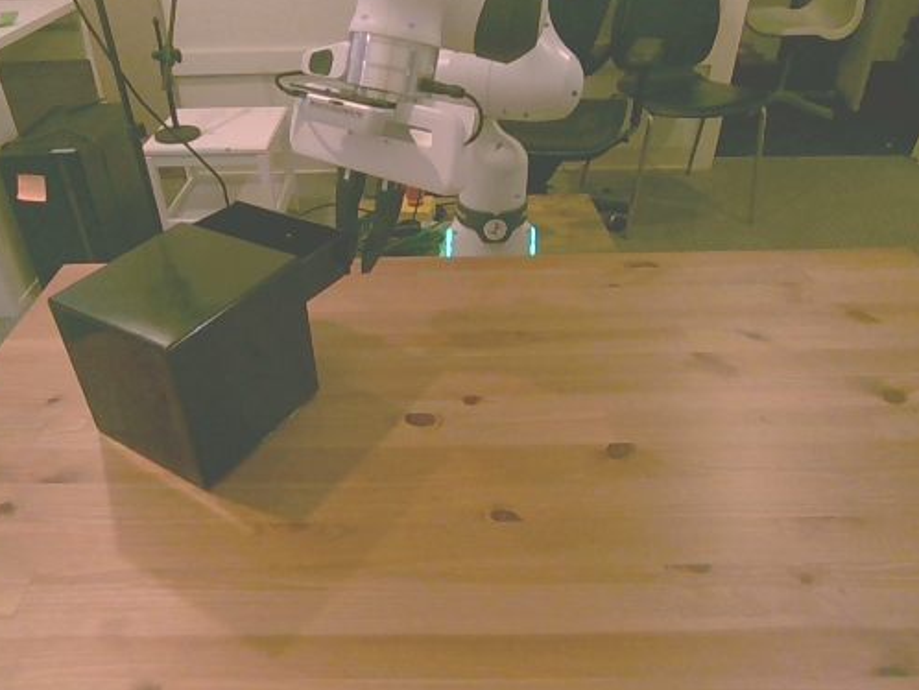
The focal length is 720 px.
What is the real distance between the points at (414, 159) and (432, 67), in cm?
8.5
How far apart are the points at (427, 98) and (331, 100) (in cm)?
10.1
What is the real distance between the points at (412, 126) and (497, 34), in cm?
13.3
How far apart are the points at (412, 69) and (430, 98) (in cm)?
3.1
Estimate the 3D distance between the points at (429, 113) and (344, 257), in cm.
17.6
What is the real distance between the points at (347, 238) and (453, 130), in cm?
16.6
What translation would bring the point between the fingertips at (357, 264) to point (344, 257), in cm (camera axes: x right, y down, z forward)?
-1.3, -0.8, 0.1
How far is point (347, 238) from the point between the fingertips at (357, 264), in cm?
2.8
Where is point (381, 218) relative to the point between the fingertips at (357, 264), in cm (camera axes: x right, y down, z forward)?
2.5, -4.2, -4.0
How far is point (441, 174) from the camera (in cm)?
64.4
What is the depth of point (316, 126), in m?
0.721
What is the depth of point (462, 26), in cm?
70.0
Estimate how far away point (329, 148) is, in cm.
71.5
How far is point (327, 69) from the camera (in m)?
0.681
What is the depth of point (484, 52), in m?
0.719
